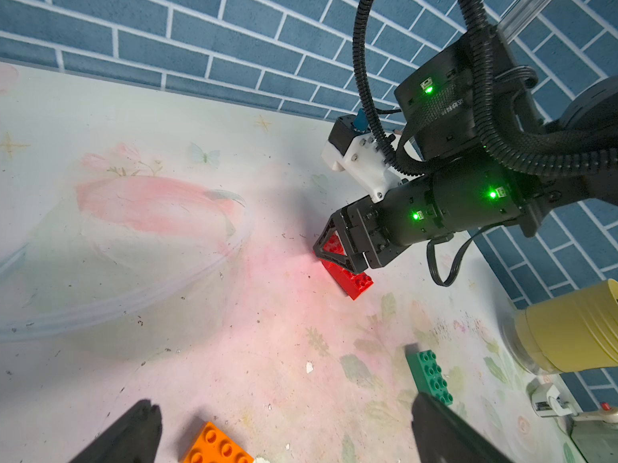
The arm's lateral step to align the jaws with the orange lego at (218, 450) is 5 centimetres left.
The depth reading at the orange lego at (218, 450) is 21 centimetres.
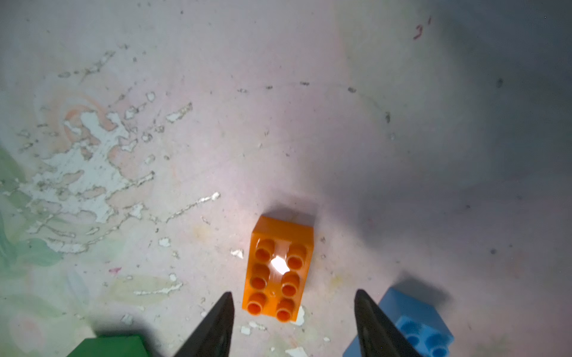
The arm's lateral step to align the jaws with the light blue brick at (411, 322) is 7 centimetres right.
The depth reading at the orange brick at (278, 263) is 10 centimetres.
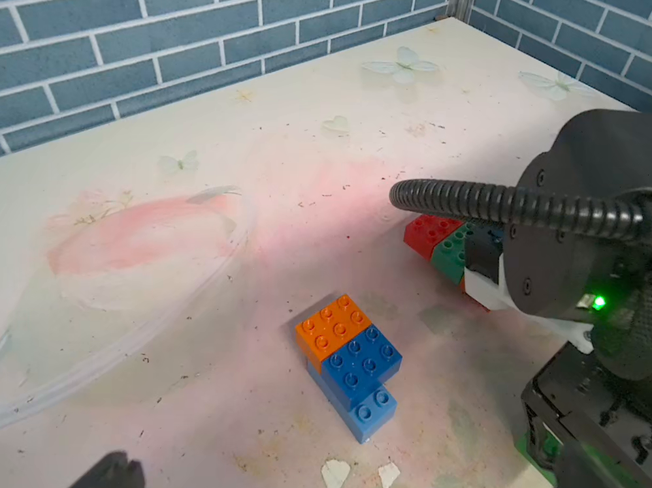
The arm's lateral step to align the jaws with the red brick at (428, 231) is 7 centimetres right.
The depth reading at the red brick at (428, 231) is 38 centimetres.
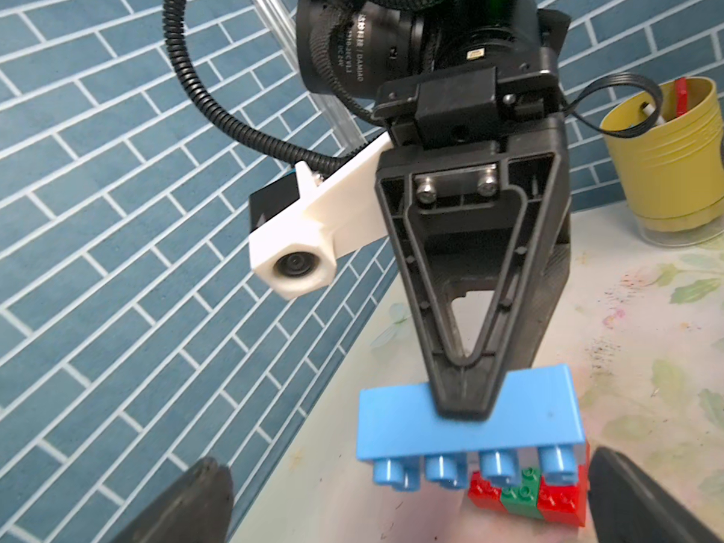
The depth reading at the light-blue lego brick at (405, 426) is 11 centimetres.
